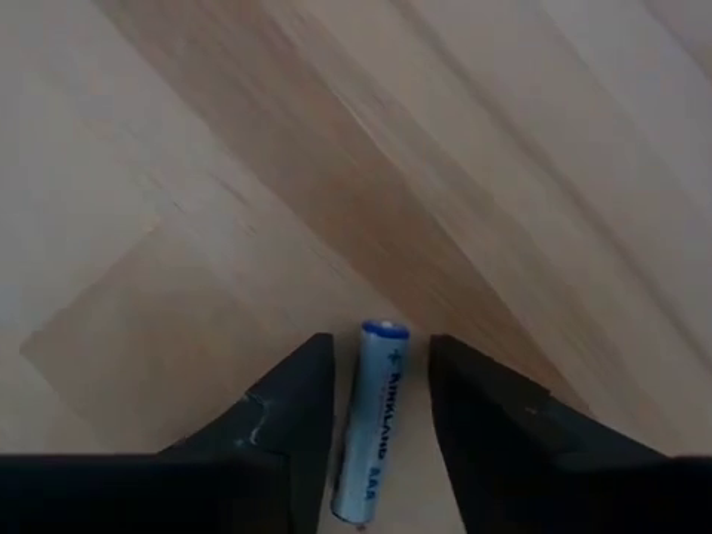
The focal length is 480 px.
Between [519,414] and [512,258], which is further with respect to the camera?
[512,258]

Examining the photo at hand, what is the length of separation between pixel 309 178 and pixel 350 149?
0.011 metres

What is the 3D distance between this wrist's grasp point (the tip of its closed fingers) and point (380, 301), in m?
0.013

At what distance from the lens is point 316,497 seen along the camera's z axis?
0.077 m

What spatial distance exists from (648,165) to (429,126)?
0.153ft

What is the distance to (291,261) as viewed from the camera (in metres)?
0.102

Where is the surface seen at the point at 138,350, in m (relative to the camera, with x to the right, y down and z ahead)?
(-0.047, 0.018, 0.102)

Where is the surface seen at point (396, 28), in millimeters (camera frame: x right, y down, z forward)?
(8, -49, 99)

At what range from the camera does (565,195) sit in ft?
0.339

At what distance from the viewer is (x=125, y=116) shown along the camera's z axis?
9.8 cm

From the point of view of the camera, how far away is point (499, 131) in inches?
4.00

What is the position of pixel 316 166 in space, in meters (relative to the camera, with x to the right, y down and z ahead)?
(-0.008, -0.021, 0.101)

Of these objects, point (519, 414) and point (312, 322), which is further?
point (312, 322)

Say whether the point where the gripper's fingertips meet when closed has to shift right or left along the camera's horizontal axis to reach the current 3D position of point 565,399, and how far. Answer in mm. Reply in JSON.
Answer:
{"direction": "right", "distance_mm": 41}

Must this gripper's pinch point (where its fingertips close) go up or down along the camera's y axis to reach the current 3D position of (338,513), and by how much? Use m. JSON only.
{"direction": "down", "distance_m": 0.034}

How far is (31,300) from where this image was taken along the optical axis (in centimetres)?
10.1

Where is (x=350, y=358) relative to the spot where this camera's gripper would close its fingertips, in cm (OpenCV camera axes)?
(-0.6, 0.0, -0.5)

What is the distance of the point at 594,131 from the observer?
4.03 inches

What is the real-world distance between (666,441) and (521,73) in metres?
0.086

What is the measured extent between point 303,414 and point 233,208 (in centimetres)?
5.0

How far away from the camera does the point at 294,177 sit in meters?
0.101

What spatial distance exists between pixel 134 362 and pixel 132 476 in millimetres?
76

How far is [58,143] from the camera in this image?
9.8 centimetres

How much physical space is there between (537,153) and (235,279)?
0.226ft
